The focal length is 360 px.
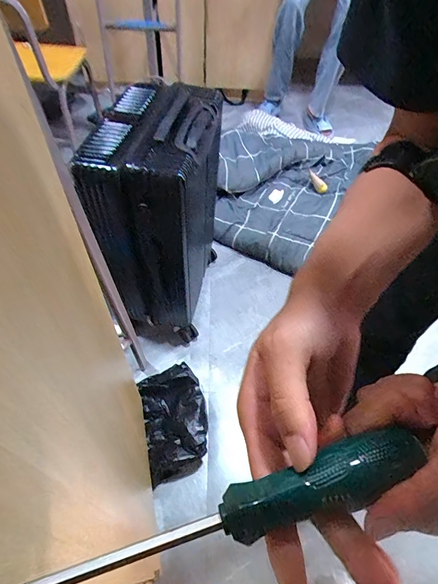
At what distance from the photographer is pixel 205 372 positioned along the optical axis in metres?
1.119

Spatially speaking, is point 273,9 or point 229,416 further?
point 273,9

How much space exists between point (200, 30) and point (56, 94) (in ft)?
2.291

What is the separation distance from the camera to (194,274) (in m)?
1.260

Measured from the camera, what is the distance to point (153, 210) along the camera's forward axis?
847mm

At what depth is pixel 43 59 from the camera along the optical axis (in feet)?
4.353

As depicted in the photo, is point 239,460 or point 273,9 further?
point 273,9

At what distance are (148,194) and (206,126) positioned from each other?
209mm

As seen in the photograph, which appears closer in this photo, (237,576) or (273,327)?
(273,327)

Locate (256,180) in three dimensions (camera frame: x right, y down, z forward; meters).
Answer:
(0.149, -0.441, 1.429)

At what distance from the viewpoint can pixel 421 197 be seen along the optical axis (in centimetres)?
30.2

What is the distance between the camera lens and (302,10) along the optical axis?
59.49 inches

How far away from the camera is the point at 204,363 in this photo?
1135mm

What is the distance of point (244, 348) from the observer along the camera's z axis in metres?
1.154

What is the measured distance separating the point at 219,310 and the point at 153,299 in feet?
0.859

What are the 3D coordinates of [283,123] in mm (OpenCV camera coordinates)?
(319, -833, 1781)

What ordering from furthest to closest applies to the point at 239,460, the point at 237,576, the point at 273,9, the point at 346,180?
the point at 273,9
the point at 346,180
the point at 239,460
the point at 237,576

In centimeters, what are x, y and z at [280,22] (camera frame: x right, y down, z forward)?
(26.0, -114.1, 152.6)

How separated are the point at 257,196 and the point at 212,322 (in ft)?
1.837

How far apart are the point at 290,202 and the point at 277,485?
135.1 centimetres

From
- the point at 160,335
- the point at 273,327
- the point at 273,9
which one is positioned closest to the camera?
the point at 273,327

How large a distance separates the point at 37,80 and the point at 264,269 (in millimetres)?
1161

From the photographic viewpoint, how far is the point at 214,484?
0.951 metres
